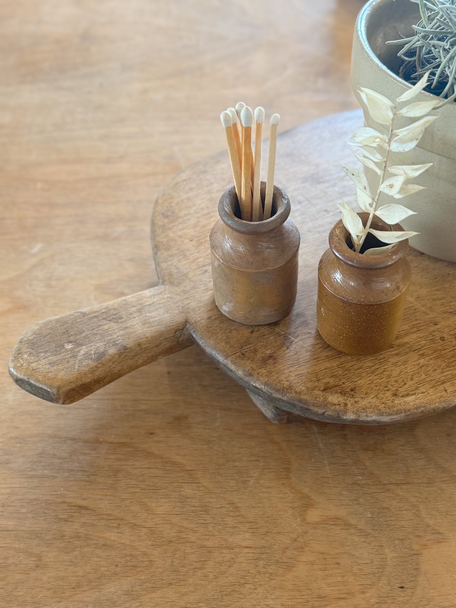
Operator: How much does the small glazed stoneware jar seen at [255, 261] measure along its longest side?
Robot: Approx. 71 mm.
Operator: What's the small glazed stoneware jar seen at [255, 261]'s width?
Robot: Approx. 42 mm.
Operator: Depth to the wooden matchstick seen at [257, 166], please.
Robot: Approx. 431 mm.
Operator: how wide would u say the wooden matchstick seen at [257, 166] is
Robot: Approx. 3 mm.
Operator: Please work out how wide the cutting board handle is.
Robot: Approx. 40 mm.
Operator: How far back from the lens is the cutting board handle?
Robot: Approx. 476 mm.
